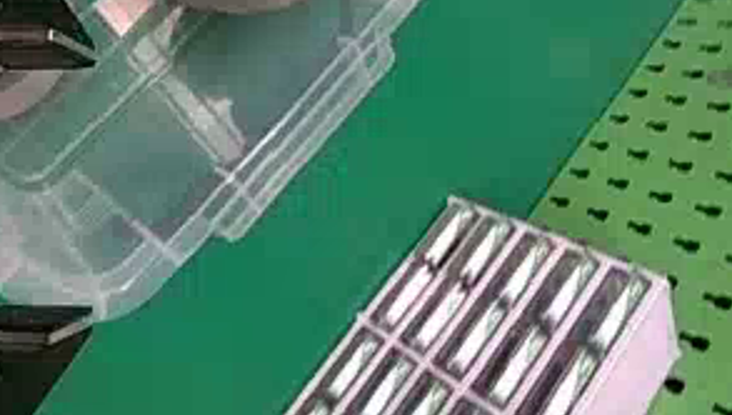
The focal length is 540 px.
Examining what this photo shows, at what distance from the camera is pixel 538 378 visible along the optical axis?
1.452 feet

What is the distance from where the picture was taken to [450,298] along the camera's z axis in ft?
1.696

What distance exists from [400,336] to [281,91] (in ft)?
1.027

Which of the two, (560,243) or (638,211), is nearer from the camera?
(560,243)

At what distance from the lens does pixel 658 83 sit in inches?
29.73

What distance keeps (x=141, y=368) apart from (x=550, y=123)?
54.4 centimetres

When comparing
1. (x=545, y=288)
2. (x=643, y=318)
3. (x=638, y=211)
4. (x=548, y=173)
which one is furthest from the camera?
(x=548, y=173)

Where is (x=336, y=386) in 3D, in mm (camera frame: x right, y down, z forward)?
(-29, 168, 514)

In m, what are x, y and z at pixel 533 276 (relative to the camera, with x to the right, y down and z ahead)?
(0.148, 0.061, 0.495)

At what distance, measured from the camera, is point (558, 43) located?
0.646m

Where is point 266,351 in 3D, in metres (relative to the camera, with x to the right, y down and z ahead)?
(-0.091, 0.130, 0.489)

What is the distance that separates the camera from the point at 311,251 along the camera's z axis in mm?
488

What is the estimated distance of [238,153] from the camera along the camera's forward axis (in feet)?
0.840

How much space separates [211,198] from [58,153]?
13.6 centimetres

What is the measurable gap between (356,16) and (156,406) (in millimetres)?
340

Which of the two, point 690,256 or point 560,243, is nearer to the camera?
point 560,243

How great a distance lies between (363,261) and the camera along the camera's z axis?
0.539 metres

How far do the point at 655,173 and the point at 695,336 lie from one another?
0.209m

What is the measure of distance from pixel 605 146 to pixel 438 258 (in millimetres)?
344

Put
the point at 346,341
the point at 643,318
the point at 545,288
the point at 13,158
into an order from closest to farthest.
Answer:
the point at 13,158
the point at 643,318
the point at 545,288
the point at 346,341

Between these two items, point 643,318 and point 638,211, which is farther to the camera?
point 638,211

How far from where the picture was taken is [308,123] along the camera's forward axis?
267mm

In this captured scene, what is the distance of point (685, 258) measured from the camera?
0.603m
